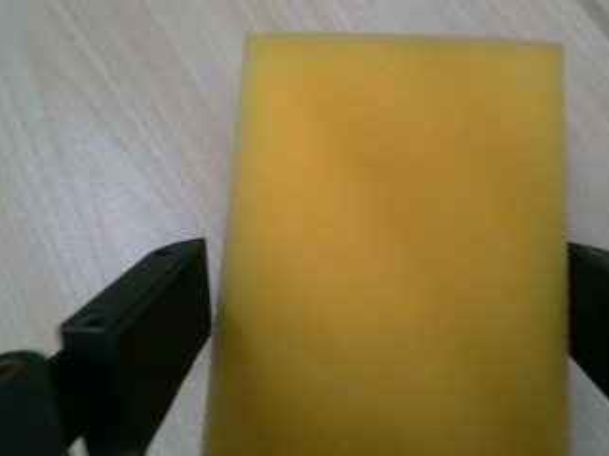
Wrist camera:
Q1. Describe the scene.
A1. A yellow, rectangular foam block sits between two black gripper fingers. Beneath it is a pale surface with a wood-grain look.

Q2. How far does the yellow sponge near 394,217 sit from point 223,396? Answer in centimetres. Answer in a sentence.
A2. The actual distance between point 223,396 and the yellow sponge near 394,217 is close to 4.7 centimetres.

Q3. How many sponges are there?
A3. There is one sponge.

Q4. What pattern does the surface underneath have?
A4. A light wood grain

